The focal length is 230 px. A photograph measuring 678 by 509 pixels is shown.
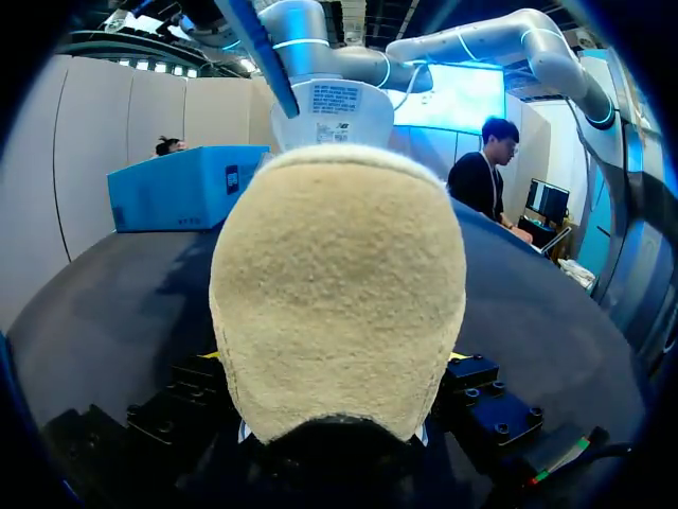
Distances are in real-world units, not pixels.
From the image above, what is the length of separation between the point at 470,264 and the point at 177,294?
0.352 meters

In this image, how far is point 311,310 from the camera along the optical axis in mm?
46

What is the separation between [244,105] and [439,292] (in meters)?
2.934

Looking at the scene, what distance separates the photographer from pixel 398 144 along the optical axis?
1866 millimetres

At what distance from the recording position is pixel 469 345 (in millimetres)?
144

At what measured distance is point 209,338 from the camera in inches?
5.49

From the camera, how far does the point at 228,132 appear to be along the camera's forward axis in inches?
80.98

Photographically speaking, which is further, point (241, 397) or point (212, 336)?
point (212, 336)

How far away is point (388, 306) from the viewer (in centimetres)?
4.6

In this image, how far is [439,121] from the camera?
141.1 cm

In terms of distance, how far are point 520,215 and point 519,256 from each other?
7.838 ft

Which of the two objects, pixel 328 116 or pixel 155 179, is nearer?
pixel 328 116

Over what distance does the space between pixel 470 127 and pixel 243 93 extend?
2.431 m

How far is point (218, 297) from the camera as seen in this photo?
49 millimetres

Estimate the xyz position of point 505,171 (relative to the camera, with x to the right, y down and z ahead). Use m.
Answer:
(1.745, -0.914, 1.687)

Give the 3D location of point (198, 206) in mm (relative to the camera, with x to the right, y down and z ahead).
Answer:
(-227, -88, 311)

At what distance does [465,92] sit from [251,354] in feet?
6.390

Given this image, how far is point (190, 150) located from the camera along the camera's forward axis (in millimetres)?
263

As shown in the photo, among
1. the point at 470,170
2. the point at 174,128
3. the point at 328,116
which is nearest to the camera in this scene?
the point at 328,116

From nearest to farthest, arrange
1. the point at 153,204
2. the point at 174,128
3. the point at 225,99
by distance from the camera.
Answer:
the point at 153,204, the point at 174,128, the point at 225,99

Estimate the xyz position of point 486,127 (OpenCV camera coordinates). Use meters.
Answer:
(0.827, -0.728, 0.866)

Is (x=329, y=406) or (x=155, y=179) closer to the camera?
(x=329, y=406)

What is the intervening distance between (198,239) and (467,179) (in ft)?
3.936
